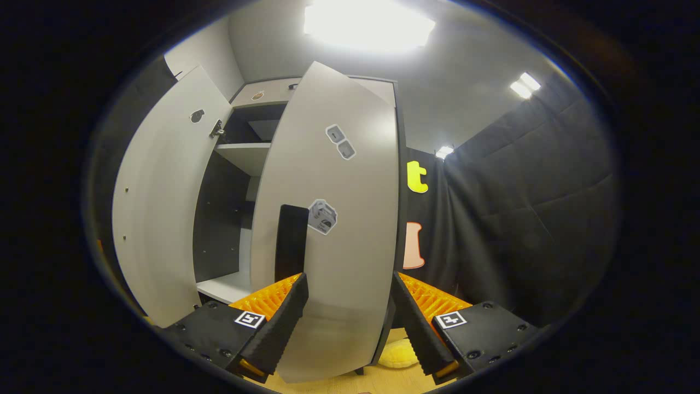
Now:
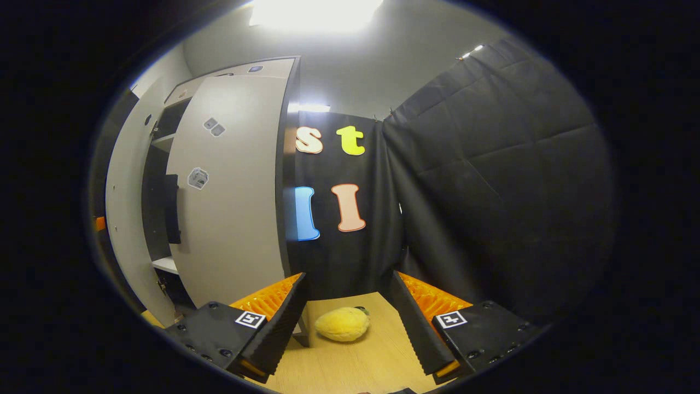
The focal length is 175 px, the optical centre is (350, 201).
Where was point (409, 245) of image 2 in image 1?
[460, 283]
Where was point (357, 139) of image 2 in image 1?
[421, 176]
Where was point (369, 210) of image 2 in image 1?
[428, 249]
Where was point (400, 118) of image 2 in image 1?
[463, 157]
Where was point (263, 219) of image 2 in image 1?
[384, 271]
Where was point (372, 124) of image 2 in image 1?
[433, 160]
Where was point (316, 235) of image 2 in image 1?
hidden
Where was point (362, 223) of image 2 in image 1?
[421, 261]
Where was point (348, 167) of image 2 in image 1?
[413, 204]
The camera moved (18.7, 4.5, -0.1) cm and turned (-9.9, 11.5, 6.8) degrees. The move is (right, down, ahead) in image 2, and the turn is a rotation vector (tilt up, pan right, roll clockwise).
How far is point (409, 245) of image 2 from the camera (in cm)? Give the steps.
In image 1: (460, 283)
Lens distortion: too large to triangulate
Depth ≈ 103.4 cm
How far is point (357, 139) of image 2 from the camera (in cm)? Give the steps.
In image 1: (421, 176)
Lens distortion: too large to triangulate
Depth ≈ 114.8 cm
